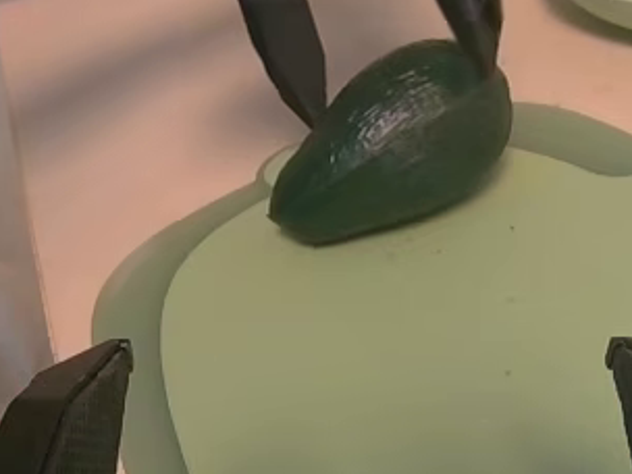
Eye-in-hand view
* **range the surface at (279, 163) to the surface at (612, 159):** 14.2 cm.
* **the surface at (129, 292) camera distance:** 32.0 cm.
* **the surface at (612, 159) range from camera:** 31.8 cm.
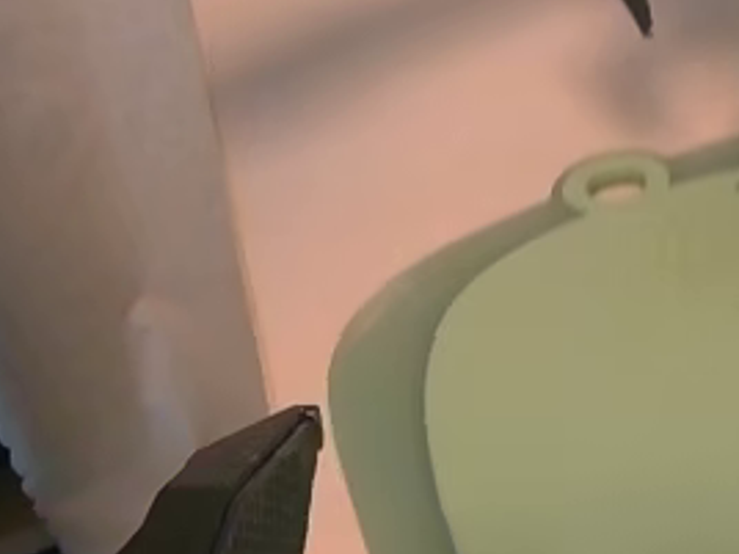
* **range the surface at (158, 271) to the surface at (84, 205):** 10.2 cm.
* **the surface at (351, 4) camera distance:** 57.3 cm.
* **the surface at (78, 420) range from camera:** 124.7 cm.
